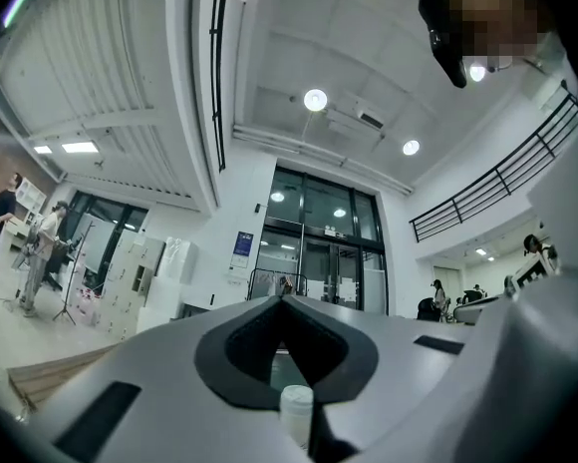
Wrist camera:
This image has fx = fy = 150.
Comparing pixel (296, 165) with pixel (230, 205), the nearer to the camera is pixel (230, 205).
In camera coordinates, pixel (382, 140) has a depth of three hundred eighty-three centimetres.
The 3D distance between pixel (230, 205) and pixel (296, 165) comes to two hundred twenty-two centimetres.
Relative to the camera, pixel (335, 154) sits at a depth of three hundred seventy-four centimetres.
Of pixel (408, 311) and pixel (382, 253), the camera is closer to pixel (408, 311).
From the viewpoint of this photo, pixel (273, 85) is two hundred ninety-four centimetres away.
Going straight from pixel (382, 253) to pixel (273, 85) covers five hundred forty-seven centimetres.
